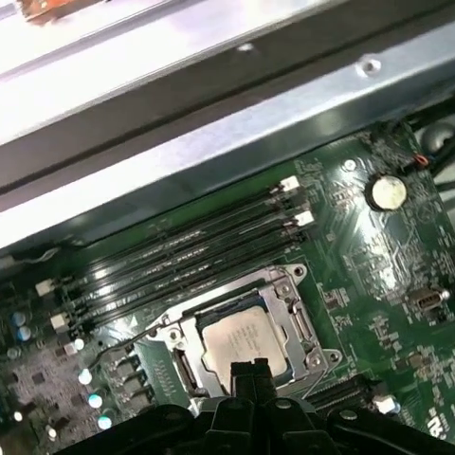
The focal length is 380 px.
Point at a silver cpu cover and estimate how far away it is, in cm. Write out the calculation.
Location: (251, 318)
Edges: (175, 367), (307, 314)
Span in the image = √((307 − 175)² + (367 − 314)²) = 142 px
Real span ≈ 8.3 cm
Distance = focal length × real span / span in the image = 380 × 8.3 / 142 = 22.2 cm
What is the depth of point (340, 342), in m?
0.225
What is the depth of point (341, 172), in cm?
22.4
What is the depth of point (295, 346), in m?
0.217
